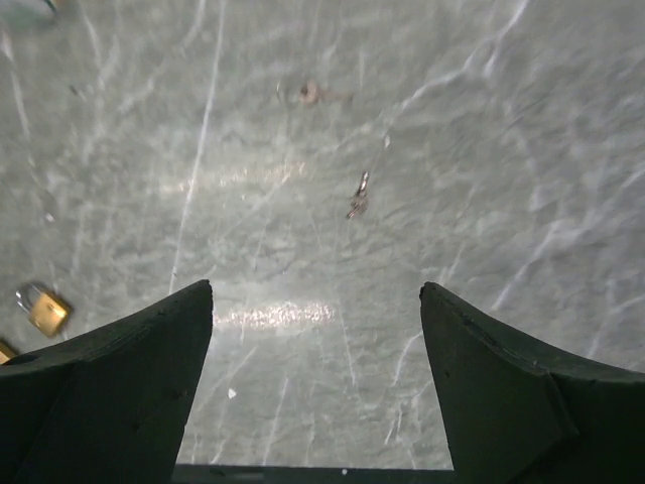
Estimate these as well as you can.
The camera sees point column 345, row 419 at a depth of 0.35 m.
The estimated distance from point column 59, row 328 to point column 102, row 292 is 0.06 m.
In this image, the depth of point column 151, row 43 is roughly 0.34 m.
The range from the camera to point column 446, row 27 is 0.29 m.
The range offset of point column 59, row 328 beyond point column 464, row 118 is 0.09 m.
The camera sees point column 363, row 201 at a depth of 0.32 m.
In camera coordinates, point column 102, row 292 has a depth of 0.38 m.
